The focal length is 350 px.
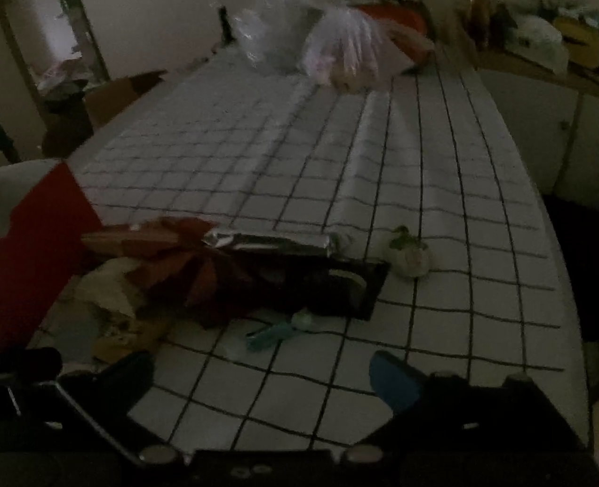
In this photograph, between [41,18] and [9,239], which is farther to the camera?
[41,18]

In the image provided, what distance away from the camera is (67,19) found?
223.9cm

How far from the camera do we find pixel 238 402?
22.0 cm

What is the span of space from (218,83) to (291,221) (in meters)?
0.533

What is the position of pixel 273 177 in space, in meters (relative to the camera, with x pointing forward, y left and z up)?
(0.408, 0.030, 0.077)

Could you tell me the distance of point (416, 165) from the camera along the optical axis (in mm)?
391

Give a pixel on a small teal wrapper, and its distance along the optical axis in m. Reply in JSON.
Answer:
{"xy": [271, 335], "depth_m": 0.250}

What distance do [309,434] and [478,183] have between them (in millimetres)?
318

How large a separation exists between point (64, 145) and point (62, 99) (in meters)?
2.793

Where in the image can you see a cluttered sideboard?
(553, 59)

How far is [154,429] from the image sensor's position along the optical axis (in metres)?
0.208

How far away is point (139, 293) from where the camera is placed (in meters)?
0.255

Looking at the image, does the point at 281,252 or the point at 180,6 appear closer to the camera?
the point at 281,252

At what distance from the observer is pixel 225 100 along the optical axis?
626 mm

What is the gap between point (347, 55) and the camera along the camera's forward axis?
1.747 ft

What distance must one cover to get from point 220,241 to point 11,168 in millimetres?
346

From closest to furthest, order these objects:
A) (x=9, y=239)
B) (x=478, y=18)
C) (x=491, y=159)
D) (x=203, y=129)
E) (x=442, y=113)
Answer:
(x=9, y=239), (x=491, y=159), (x=442, y=113), (x=203, y=129), (x=478, y=18)

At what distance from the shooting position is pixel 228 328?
0.265 m

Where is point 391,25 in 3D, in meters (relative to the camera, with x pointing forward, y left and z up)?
(0.498, -0.165, 0.371)
